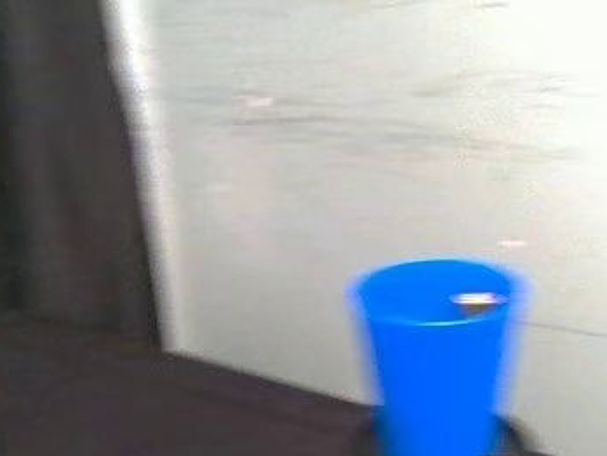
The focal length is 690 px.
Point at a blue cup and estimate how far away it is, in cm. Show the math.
Location: (444, 301)
Edge pixels: (373, 361), (504, 389)
Span in the image = √((504 - 373)² + (389 - 361)²) = 134 px
Real span ≈ 5.1 cm
Distance from the camera = focal length × real span / span in the image = 690 × 5.1 / 134 = 26.3 cm
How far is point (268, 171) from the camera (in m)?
0.859
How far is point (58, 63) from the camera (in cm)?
82.0
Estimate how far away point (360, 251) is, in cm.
83.4
